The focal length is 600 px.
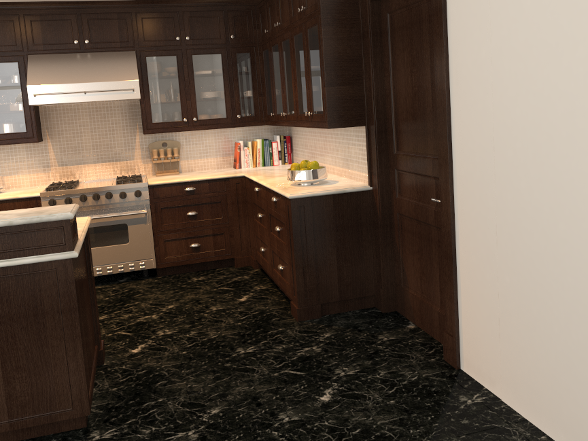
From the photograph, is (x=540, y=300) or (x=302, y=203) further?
(x=302, y=203)

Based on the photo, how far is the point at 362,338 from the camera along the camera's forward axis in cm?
391

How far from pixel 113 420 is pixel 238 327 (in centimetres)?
130

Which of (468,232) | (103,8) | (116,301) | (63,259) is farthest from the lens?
(103,8)

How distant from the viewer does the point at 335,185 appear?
14.5 ft

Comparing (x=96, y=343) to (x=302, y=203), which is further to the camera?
(x=302, y=203)

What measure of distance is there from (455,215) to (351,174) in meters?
1.56

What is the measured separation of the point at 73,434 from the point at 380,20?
3061 mm

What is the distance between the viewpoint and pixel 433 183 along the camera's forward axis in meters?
3.60

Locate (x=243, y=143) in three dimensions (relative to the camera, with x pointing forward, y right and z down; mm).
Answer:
(6122, -521, -789)

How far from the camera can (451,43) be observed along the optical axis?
3027 millimetres

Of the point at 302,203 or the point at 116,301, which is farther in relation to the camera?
the point at 116,301

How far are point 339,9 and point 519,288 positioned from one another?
230 centimetres

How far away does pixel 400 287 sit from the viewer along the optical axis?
4.25 metres

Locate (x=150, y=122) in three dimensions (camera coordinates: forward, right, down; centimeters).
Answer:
(574, -137, -94)

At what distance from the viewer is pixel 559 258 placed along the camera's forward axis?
2.44 metres

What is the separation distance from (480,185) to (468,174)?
0.41ft

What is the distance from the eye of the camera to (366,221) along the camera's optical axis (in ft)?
14.2

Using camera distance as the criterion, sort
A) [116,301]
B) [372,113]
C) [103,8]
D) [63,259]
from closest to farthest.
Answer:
1. [63,259]
2. [372,113]
3. [116,301]
4. [103,8]

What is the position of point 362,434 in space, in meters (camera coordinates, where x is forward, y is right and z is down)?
(2.82, 0.32, 0.98)

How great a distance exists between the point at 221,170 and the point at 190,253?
91 cm

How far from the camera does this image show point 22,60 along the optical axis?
5.36 metres

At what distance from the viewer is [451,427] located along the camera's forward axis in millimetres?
2816
